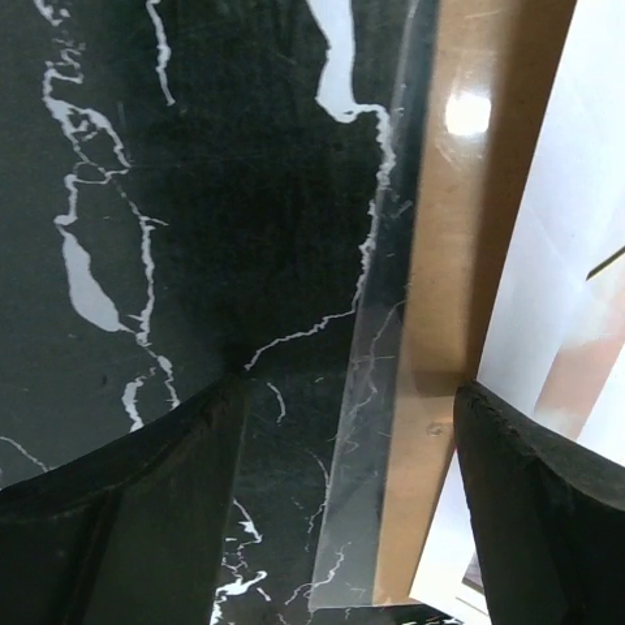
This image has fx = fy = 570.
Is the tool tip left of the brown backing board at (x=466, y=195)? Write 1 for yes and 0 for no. 1
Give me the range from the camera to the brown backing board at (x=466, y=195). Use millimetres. 120 millimeters
